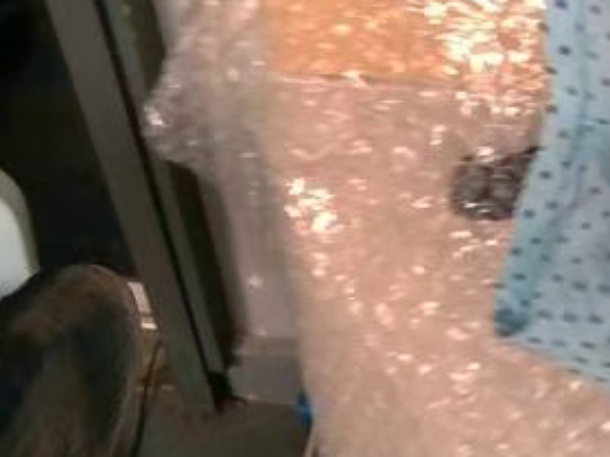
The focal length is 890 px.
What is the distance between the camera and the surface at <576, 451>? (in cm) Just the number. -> 23.5
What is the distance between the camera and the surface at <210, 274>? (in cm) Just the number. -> 96.0
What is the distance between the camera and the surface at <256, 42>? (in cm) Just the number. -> 23.8
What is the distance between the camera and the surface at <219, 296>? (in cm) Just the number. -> 97.8
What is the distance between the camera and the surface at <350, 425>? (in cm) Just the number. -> 28.5
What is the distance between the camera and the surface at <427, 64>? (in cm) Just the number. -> 21.2
